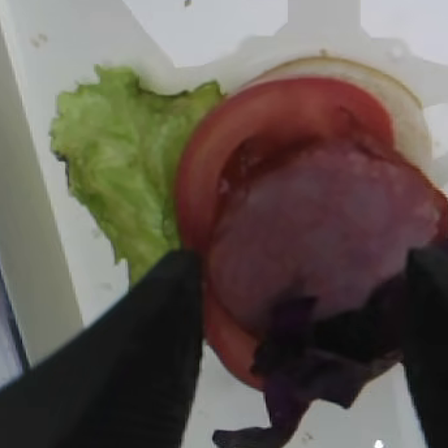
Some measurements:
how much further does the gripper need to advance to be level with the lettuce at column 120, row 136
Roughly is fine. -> 0.08 m
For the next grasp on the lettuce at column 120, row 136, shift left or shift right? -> Left
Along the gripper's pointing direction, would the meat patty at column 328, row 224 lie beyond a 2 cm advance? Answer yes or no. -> Yes
